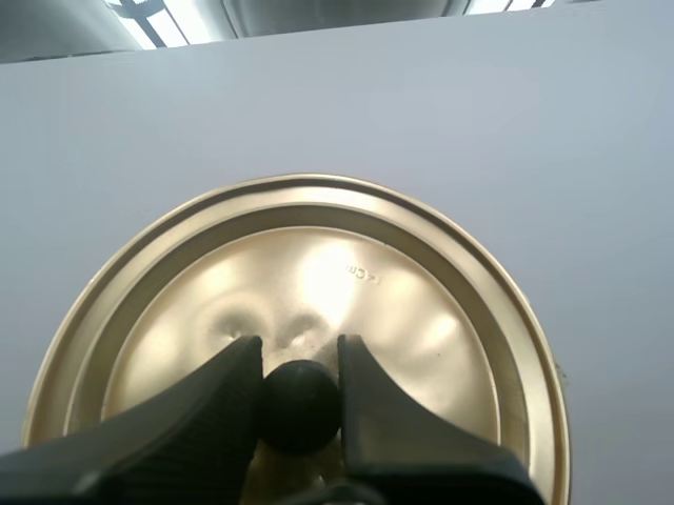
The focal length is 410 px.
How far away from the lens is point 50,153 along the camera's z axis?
41.1 centimetres

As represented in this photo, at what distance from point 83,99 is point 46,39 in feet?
7.36

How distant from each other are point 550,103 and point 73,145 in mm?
474

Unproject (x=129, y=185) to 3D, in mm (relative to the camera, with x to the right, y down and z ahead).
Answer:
(-207, -63, 391)

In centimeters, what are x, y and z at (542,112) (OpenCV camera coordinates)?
(18.7, -13.2, 38.4)

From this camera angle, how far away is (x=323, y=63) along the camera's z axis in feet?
1.38

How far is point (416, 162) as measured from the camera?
0.38 meters

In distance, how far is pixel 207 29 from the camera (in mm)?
2188

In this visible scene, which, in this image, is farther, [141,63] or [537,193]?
[141,63]

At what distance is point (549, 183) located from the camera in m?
0.37

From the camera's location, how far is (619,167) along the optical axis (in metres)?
0.37

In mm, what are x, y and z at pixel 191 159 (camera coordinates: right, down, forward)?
(-149, -89, 395)

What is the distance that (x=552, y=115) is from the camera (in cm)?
38.2

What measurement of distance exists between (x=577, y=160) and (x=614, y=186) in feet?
0.13

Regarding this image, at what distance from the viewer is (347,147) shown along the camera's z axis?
386 mm

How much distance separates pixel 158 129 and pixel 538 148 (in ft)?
1.21

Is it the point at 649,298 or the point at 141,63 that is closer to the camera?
the point at 649,298

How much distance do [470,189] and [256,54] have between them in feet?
0.87

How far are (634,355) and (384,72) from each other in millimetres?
355

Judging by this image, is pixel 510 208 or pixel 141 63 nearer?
pixel 510 208

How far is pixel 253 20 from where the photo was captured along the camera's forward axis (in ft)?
7.17
